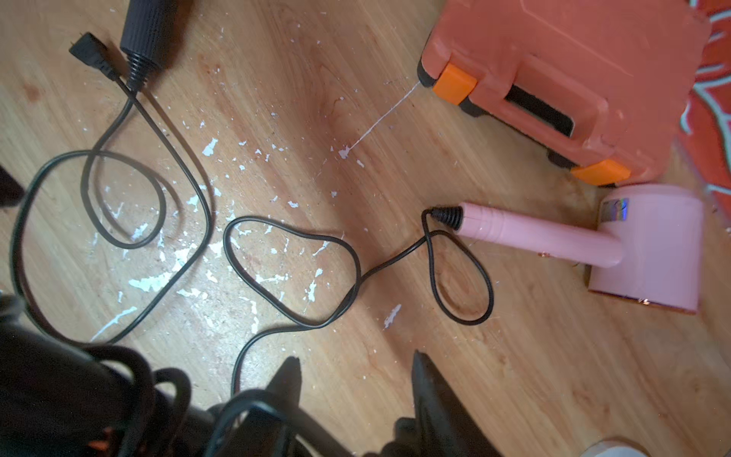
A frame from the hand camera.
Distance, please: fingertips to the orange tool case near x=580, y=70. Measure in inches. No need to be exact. ~13 in
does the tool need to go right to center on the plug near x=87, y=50 no
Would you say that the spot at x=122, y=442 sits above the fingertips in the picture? no
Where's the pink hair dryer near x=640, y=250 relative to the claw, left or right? right
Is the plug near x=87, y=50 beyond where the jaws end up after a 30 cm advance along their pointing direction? no
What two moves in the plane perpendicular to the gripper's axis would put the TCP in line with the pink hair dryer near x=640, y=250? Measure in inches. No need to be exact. 11 in to the right; 2 in down
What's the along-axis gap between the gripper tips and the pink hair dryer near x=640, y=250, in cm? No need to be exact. ~15 cm
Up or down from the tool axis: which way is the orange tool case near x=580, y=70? up
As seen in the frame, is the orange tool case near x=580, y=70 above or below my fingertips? above
